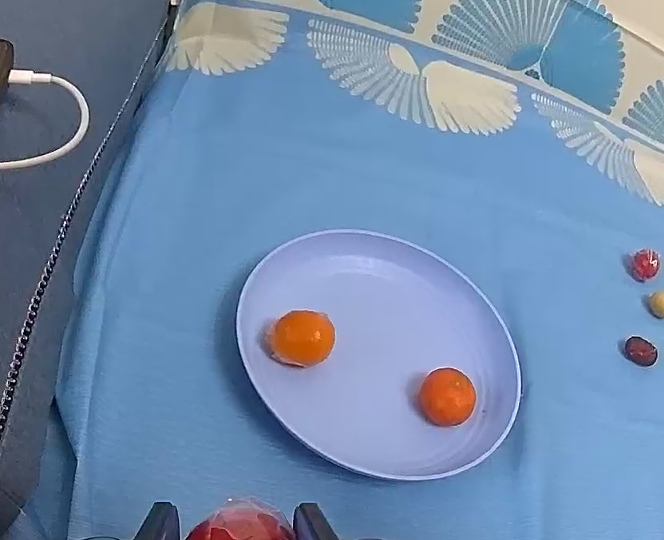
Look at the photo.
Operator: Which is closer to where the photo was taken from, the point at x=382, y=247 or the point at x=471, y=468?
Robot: point at x=471, y=468
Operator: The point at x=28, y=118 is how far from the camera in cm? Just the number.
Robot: 28.4
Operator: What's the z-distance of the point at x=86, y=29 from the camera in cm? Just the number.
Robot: 38.6
